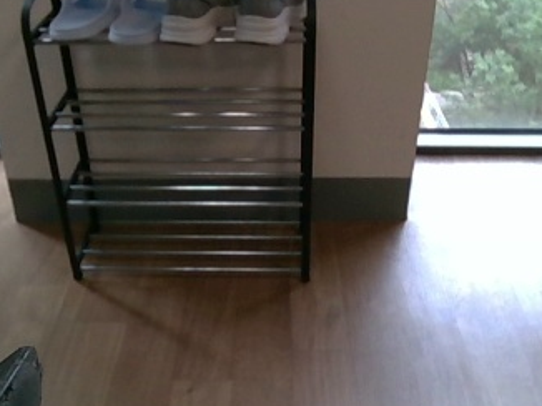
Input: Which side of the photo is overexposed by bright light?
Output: the right side
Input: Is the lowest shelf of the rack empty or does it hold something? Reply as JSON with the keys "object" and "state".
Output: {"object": "lowest shelf of the rack", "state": "empty"}
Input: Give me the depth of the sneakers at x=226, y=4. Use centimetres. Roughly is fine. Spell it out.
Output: one hundred eighteen centimetres
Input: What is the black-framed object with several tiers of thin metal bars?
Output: a shoe rack
